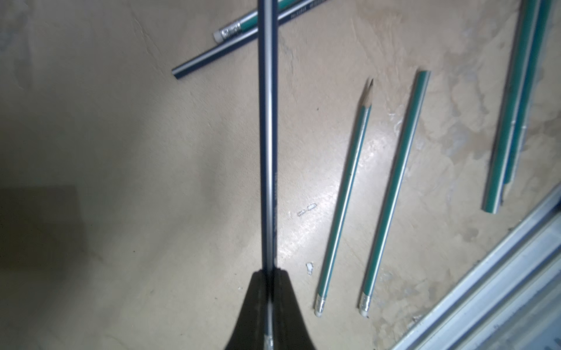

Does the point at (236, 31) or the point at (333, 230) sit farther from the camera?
the point at (333, 230)
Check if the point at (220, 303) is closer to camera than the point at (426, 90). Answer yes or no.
no
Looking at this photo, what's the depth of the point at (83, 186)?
around 15 cm
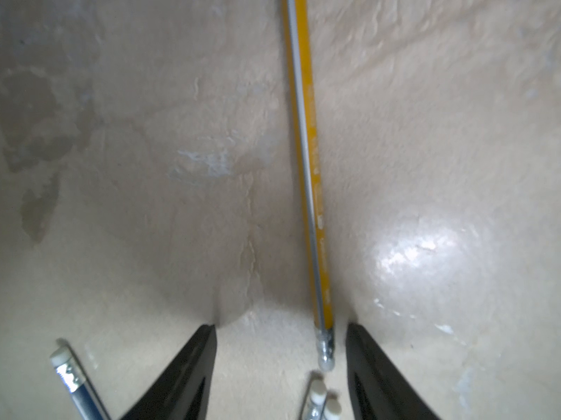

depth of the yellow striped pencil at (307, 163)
around 7 cm
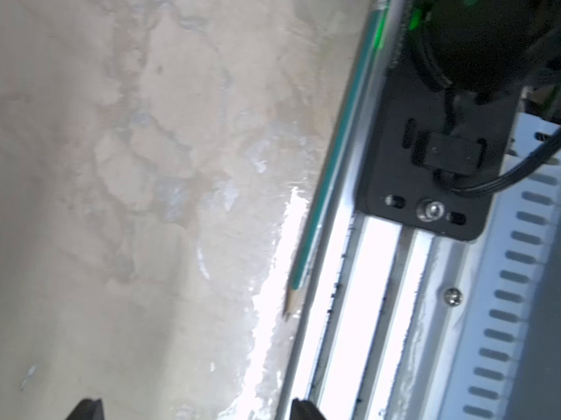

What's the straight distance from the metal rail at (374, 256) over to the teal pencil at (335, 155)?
around 6 cm
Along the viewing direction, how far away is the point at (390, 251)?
around 21 cm
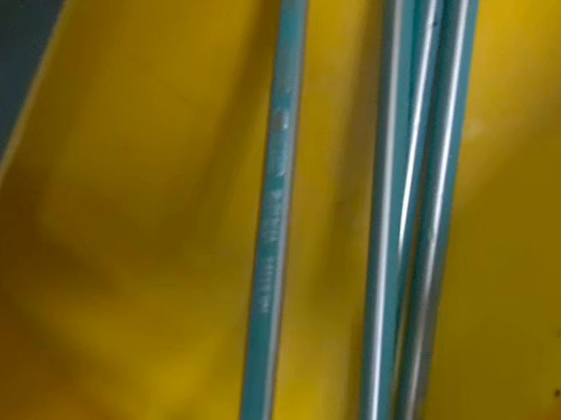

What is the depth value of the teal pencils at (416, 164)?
around 13 cm
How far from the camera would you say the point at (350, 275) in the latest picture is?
around 15 cm
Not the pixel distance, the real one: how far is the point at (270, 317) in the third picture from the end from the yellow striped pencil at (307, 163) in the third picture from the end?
around 5 cm
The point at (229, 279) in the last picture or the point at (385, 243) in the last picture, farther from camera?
the point at (229, 279) in the last picture
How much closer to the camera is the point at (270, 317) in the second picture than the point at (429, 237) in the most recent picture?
5 cm
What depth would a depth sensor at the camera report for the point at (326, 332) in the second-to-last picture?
around 20 cm
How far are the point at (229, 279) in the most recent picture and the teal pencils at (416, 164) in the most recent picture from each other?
around 6 cm
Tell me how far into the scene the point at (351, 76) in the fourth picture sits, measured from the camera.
around 14 cm
